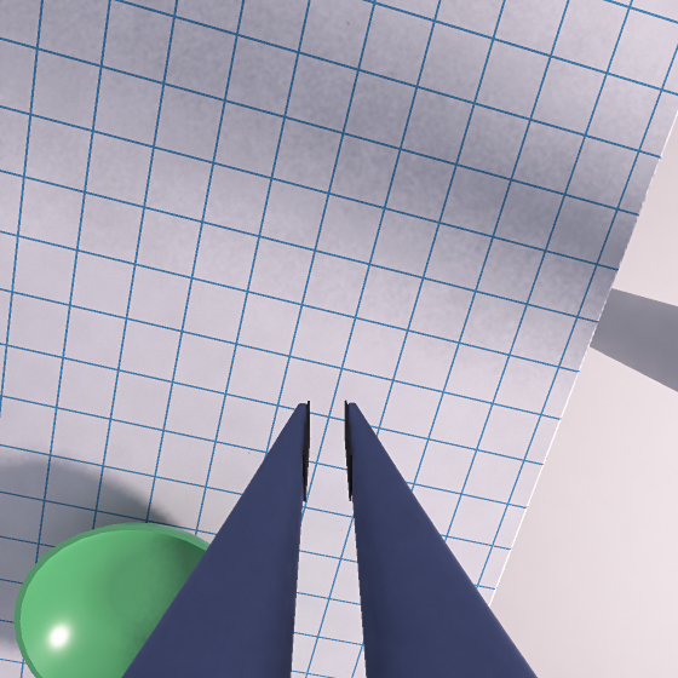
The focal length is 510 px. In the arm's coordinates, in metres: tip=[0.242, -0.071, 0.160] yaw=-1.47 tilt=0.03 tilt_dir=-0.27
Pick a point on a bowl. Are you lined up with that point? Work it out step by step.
Bowl: at (101, 598)
Where the gripper would land: (324, 336)
Gap right in the picture ≈ -0.122 m
Gap up in the picture ≈ -0.145 m
Picture right, in the arm's axes = (cos(yaw), sin(yaw)) = (cos(-1.47), sin(-1.47)) = (0.101, -0.995)
Picture up, in the arm's axes = (-sin(yaw), cos(yaw)) = (0.995, 0.101)
Move = gap right × picture right + gap up × picture up = -0.122 × (0.101, -0.995) + (-0.145) × (0.995, 0.101) = (-0.157, 0.107) m
New position = tip + move = (0.242, -0.071) + (-0.157, 0.107) = (0.085, 0.036) m
Distance to move = √((-0.157)² + 0.107²) = 0.190 m
Lined up (within 0.02 m)? 0.190 ≥ 0.02, so no
